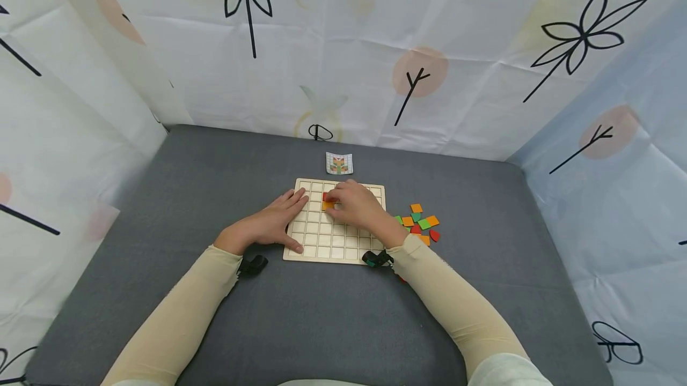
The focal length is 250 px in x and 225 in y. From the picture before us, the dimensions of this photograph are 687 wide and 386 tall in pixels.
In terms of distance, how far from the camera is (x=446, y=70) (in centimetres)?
52.3

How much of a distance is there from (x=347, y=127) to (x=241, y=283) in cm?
47.2

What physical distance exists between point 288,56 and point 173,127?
403 millimetres

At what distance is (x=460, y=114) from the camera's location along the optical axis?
2.052ft

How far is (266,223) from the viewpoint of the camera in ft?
1.491

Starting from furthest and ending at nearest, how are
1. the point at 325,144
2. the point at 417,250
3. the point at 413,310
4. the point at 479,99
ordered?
the point at 325,144 → the point at 479,99 → the point at 413,310 → the point at 417,250

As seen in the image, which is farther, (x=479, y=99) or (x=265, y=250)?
(x=479, y=99)

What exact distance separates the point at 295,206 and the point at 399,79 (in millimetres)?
380

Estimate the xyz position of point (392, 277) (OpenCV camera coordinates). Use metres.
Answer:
(0.097, 0.197, 0.522)

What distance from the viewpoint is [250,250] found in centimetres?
51.1

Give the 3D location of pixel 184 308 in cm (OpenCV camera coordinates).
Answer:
(-23.5, 18.9, 36.8)

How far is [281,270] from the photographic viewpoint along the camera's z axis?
0.504 m

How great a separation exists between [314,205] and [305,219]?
45 mm

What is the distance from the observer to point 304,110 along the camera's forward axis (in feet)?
2.080

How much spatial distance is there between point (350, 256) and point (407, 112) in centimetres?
40.9

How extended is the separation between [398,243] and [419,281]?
0.078 metres

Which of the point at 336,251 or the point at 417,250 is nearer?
the point at 417,250

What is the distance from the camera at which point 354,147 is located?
2.333ft

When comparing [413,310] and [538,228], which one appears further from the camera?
[538,228]

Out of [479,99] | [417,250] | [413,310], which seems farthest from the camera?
[479,99]

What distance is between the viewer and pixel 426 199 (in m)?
0.642

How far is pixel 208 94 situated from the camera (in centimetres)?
56.3

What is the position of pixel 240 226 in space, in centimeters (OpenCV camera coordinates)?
(-18.1, 6.5, 43.2)
